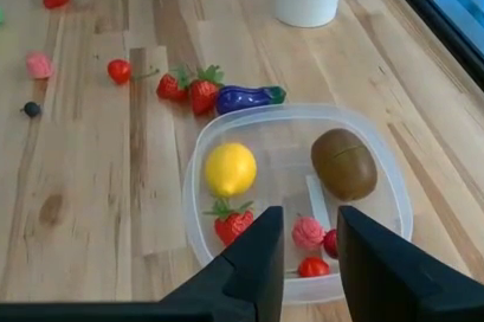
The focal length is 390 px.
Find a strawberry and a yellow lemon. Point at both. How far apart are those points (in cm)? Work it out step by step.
Strawberry: at (207, 83), depth ≈ 40.0 cm
Yellow lemon: at (231, 162), depth ≈ 32.7 cm
Gap across the image ≈ 8.8 cm
Depth gap = 40.0 − 32.7 = 7.3 cm
Total distance = √(gap across the image² + depth gap²) = √(8.8² + 7.3²) = 11.4 cm
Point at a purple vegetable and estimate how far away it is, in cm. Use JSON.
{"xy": [237, 97], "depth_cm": 39.2}
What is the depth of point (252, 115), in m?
0.36
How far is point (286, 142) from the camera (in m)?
0.39
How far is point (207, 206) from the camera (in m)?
0.34
